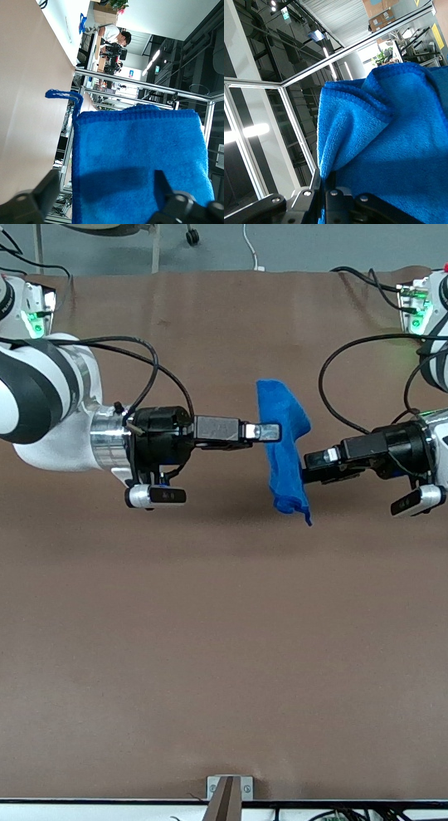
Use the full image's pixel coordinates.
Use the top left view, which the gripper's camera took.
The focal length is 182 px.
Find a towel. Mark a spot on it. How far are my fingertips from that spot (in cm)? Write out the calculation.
Where the fingertips would meet: at (106, 182), depth ≈ 16.4 cm
Towel: at (140, 163), depth ≈ 14.8 cm
Ahead = object depth - fingertip depth = 14.8 - 16.4 = -1.6 cm
Right of the fingertips ≈ 2.8 cm
Down from the fingertips ≈ -2.2 cm
Distance = √(ahead² + right² + down²) = √((-1.6)² + 2.8² + (-2.2)²) = 3.9 cm
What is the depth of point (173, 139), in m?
0.152
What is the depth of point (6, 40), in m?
0.536
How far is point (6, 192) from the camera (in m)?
0.696
